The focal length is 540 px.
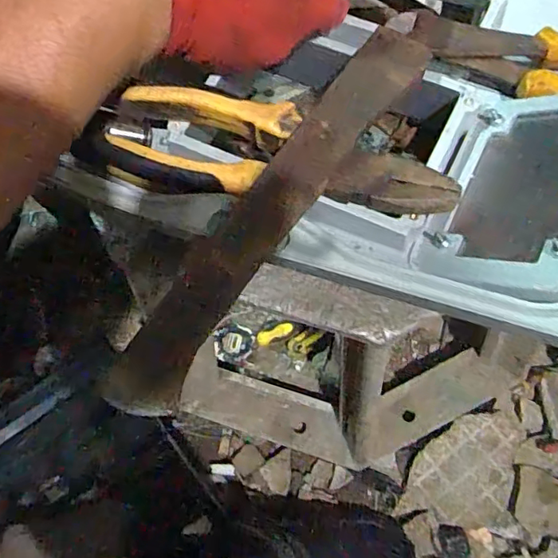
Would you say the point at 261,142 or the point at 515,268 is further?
the point at 261,142

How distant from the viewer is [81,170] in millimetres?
262

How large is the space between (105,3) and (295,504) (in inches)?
20.25

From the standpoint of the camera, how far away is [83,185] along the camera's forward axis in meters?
0.26

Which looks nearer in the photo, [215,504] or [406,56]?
[406,56]

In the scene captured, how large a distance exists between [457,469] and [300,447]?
169mm

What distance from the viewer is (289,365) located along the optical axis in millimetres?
653

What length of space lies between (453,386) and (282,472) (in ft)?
0.69

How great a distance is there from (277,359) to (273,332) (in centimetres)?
3.7

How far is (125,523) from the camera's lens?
0.54m

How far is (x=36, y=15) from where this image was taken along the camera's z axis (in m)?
0.21

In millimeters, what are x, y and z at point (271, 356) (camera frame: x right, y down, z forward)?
(-9, 94, 660)

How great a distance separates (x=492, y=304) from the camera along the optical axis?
22.6 cm

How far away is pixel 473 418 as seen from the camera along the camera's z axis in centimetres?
59.6

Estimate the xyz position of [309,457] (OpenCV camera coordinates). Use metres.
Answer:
(0.034, 0.197, 0.601)

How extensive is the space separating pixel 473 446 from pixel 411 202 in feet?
1.39

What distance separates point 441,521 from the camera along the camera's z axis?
57.1 centimetres

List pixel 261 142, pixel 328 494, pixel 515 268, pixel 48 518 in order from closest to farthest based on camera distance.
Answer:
pixel 515 268 < pixel 261 142 < pixel 48 518 < pixel 328 494

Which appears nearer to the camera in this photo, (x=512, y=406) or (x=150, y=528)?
(x=150, y=528)

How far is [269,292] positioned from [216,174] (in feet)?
0.26

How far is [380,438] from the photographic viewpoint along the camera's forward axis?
0.59 metres

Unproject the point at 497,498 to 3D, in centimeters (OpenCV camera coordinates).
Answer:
(23.1, 23.2, 57.4)

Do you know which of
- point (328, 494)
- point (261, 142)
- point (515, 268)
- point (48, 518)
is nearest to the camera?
point (515, 268)
